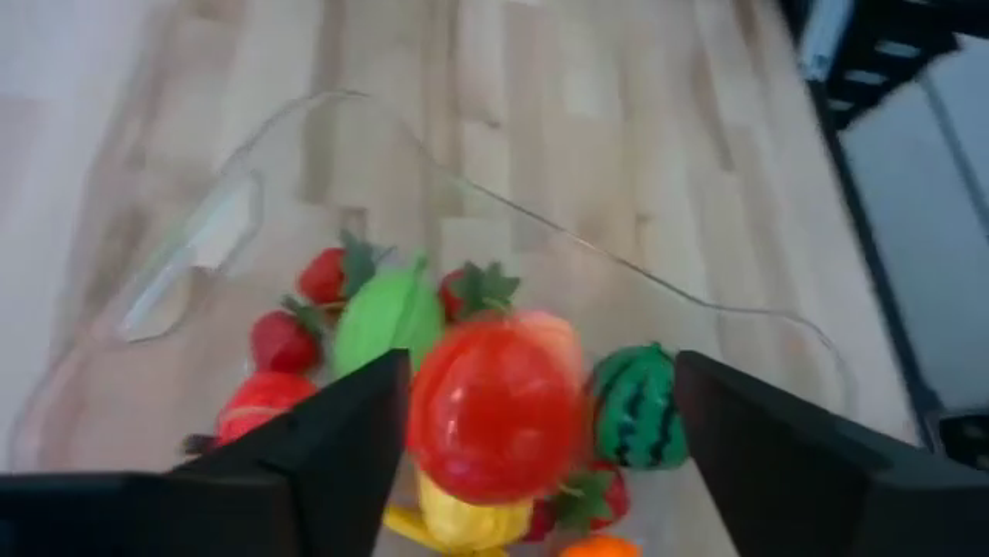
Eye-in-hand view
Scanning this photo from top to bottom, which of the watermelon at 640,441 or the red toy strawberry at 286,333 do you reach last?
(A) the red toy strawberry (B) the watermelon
(B) the watermelon
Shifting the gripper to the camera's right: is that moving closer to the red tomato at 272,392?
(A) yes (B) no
(B) no
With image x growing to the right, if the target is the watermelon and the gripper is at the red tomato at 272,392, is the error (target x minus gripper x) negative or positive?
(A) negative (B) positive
(B) positive
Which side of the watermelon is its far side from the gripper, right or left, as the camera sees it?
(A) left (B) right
(B) right
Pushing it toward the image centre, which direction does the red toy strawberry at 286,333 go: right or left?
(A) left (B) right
(B) right
